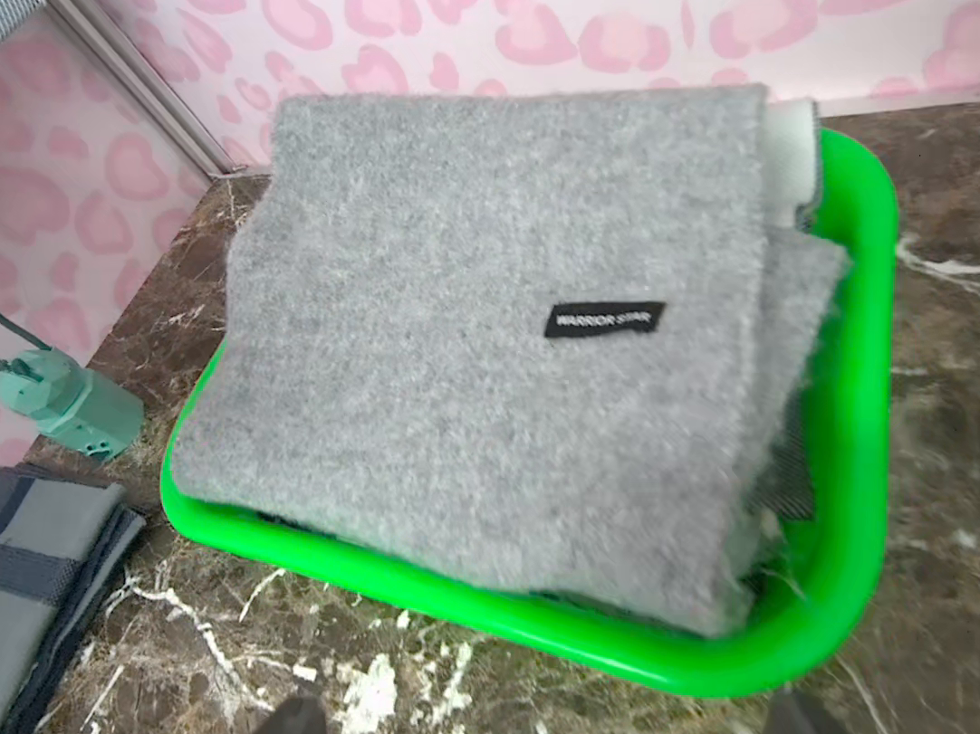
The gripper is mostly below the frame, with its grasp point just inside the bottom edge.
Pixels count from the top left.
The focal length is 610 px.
[request] How far is the grey cloth located at (522, 461) from my fingertips in m?
[reply] 0.15 metres
[request] How much further along its pointing direction must the tool tip go to reach the level of the green basket located at (806, 612) in m?
[reply] 0.09 metres
[request] How big is the sideways gap from the hand to the green basket located at (806, 612), and which way in m?
[reply] 0.09 metres to the right
